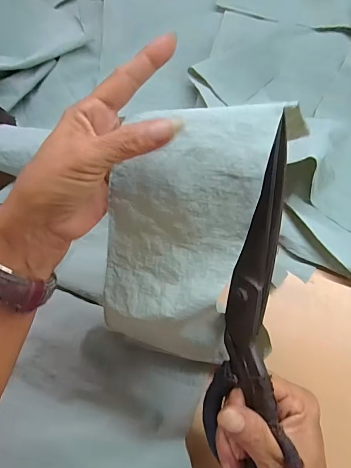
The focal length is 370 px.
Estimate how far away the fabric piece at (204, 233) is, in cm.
22.9
